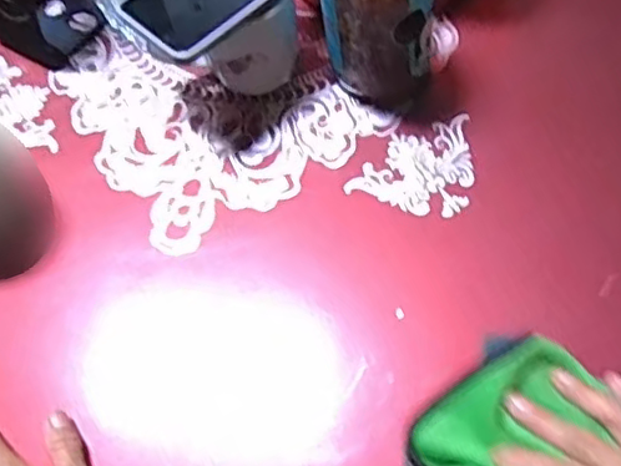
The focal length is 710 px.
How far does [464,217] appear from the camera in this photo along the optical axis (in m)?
0.527

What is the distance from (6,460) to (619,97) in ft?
1.686

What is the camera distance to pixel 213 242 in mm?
541

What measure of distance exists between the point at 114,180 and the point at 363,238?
0.654 ft

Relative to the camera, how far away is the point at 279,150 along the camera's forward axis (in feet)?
1.883

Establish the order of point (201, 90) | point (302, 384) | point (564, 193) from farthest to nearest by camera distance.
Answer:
point (201, 90), point (564, 193), point (302, 384)

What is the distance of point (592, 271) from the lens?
491 mm

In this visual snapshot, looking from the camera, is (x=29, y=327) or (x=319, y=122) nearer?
(x=29, y=327)

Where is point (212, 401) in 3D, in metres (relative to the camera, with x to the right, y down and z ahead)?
(-0.064, 0.113, 0.477)

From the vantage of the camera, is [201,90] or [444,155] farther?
[201,90]

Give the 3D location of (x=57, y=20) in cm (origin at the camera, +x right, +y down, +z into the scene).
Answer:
(-21.4, -18.0, 66.6)

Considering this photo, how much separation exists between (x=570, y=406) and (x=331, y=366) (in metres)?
0.160

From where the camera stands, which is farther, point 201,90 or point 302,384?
point 201,90

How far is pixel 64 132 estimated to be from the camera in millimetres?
606

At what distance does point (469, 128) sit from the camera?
0.565 meters

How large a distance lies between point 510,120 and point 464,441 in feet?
0.892

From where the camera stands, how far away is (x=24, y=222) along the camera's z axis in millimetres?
542

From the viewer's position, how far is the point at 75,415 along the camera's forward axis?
0.480 m

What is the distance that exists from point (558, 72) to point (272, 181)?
250 mm

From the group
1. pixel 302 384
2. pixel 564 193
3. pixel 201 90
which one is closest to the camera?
pixel 302 384

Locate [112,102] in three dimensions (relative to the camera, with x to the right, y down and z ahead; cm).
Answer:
(-15.7, -10.3, 61.4)

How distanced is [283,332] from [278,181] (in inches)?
4.85

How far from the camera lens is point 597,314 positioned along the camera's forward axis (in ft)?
1.543
